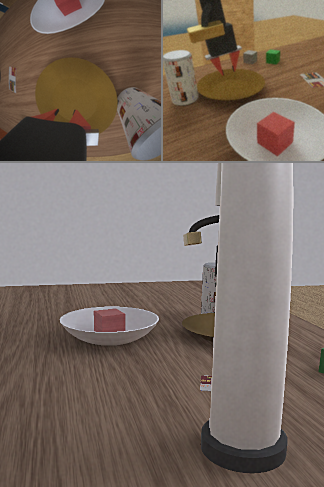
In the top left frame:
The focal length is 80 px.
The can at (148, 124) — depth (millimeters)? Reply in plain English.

Measured from the camera, the can at (148, 124) is 46 mm away.

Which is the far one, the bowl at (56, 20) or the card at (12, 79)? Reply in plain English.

Comparing the bowl at (56, 20) with the card at (12, 79), the object at greater depth is the card.

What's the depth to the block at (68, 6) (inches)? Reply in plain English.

From the viewpoint of this photo, the block at (68, 6) is 5.1 in away.

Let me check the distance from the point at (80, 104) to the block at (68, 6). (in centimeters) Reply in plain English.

As the crow flies, the point at (80, 104) to the block at (68, 6) is 21.5 cm.

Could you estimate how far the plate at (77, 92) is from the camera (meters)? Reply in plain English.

The plate at (77, 92) is at a depth of 0.173 m.

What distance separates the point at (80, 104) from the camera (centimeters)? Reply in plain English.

From the viewpoint of this photo, the point at (80, 104) is 17.5 cm away.

